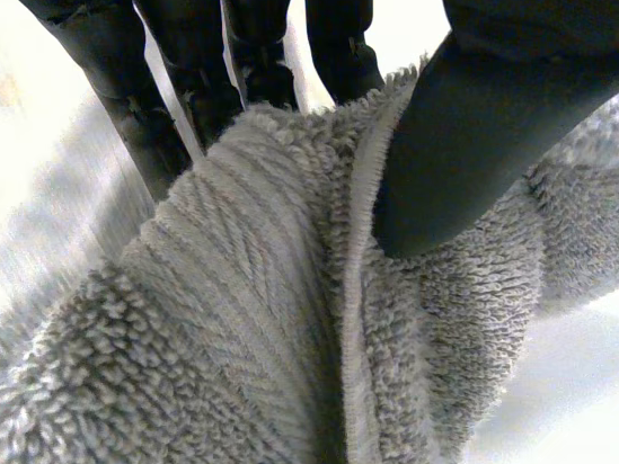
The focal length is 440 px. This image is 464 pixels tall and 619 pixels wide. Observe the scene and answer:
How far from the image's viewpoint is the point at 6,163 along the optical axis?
0.544 meters

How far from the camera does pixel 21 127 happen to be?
0.546 m

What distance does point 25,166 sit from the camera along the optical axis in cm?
55.1

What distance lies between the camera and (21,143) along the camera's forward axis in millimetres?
547

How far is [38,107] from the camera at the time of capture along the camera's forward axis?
54.9cm

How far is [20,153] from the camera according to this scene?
548 millimetres

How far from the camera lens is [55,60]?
549 millimetres
